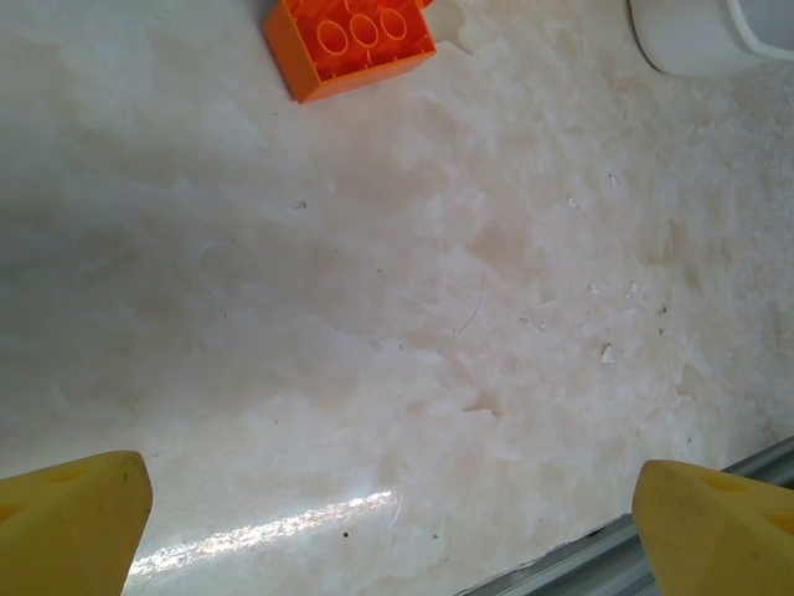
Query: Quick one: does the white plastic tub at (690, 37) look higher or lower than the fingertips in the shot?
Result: The white plastic tub at (690, 37) is higher in the shot.
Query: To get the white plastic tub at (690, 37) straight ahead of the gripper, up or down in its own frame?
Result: You'd move up.
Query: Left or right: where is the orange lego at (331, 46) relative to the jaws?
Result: That's left.
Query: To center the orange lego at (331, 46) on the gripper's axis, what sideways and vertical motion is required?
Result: It's 23 mm left and 78 mm up.
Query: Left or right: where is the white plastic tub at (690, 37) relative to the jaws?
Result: That's right.
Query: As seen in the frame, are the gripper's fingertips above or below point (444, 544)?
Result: In the frame, the gripper's fingertips are above point (444, 544).
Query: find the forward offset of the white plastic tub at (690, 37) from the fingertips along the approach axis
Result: It's 288 mm.
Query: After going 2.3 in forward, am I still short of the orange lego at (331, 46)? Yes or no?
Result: Yes.
